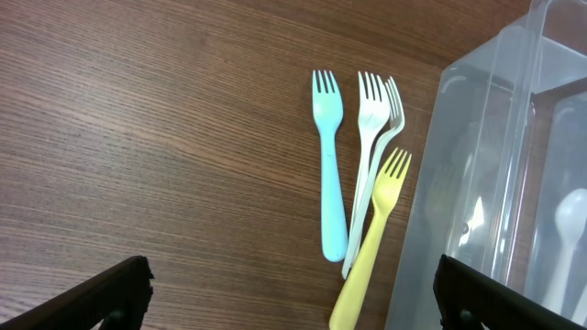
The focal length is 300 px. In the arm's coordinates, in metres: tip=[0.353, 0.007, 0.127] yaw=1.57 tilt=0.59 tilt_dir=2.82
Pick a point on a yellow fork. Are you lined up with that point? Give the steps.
Yellow fork: pixel (392, 172)
Going straight down, the gripper lands at: (255, 226)
Gap right in the image ≈ 0.116 m
Gap up in the image ≈ 0.045 m
Image right, in the arm's axes = (cos(yaw), sin(yaw)) = (cos(1.57), sin(1.57)) = (0.001, 1.000)
Image up, in the arm's axes = (-sin(yaw), cos(yaw)) = (-1.000, 0.001)
Move = gap right × image right + gap up × image up = 0.116 × (0.001, 1.000) + 0.045 × (-1.000, 0.001) = (-0.045, 0.116) m
Goal = tip + move = (0.353, 0.007) + (-0.045, 0.116) = (0.308, 0.123) m
Length of the move = √((-0.045)² + 0.116²) = 0.124 m
Lined up (within 0.02 m)? 0.124 ≥ 0.02, so no
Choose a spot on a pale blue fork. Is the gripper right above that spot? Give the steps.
Pale blue fork: pixel (326, 100)
Going straight down, the gripper lands at: (255, 226)
Gap right in the image ≈ 0.055 m
Gap up in the image ≈ 0.102 m
Image right, in the arm's axes = (cos(yaw), sin(yaw)) = (cos(1.57), sin(1.57)) = (0.001, 1.000)
Image up, in the arm's axes = (-sin(yaw), cos(yaw)) = (-1.000, 0.001)
Move = gap right × image right + gap up × image up = 0.055 × (0.001, 1.000) + 0.102 × (-1.000, 0.001) = (-0.102, 0.055) m
Goal = tip + move = (0.353, 0.007) + (-0.102, 0.055) = (0.251, 0.062) m
Length of the move = √((-0.102)² + 0.055²) = 0.116 m
Lined up (within 0.02 m)? 0.116 ≥ 0.02, so no
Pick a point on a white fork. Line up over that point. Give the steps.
White fork: pixel (396, 108)
Going straight down, the gripper lands at: (255, 226)
Gap right in the image ≈ 0.115 m
Gap up in the image ≈ 0.098 m
Image right, in the arm's axes = (cos(yaw), sin(yaw)) = (cos(1.57), sin(1.57)) = (0.001, 1.000)
Image up, in the arm's axes = (-sin(yaw), cos(yaw)) = (-1.000, 0.001)
Move = gap right × image right + gap up × image up = 0.115 × (0.001, 1.000) + 0.098 × (-1.000, 0.001) = (-0.098, 0.115) m
Goal = tip + move = (0.353, 0.007) + (-0.098, 0.115) = (0.255, 0.122) m
Length of the move = √((-0.098)² + 0.115²) = 0.151 m
Lined up before the move (within 0.02 m)? 0.151 ≥ 0.02, so no
